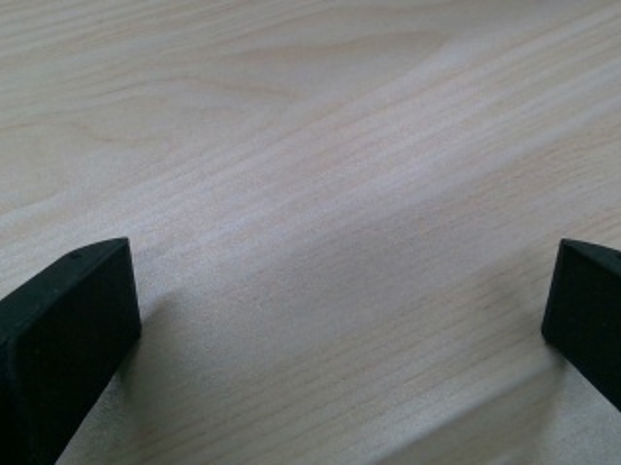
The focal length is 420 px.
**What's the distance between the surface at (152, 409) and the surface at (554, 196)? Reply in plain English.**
A straight line from the surface at (152, 409) to the surface at (554, 196) would be 160 millimeters long.

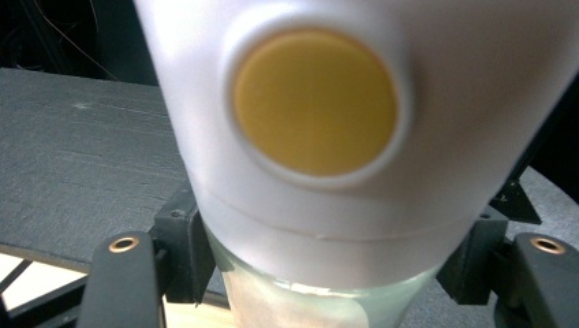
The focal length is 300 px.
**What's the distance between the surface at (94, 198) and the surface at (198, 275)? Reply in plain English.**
A straight line from the surface at (94, 198) to the surface at (198, 275) would be 186 millimeters long.

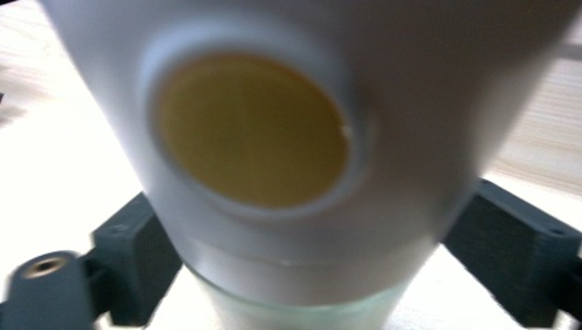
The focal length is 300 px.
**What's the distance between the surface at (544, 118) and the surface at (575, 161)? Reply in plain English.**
A straight line from the surface at (544, 118) to the surface at (575, 161) would be 54 millimeters long.

